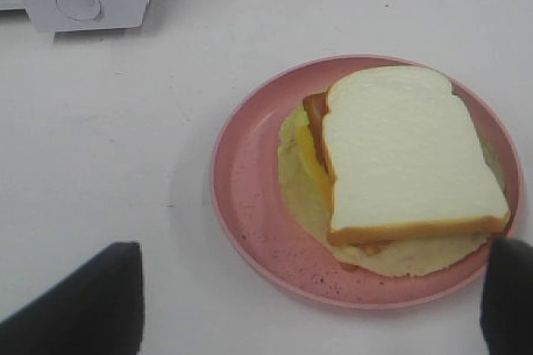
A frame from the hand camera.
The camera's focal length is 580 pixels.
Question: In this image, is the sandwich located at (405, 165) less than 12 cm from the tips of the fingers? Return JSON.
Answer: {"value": false}

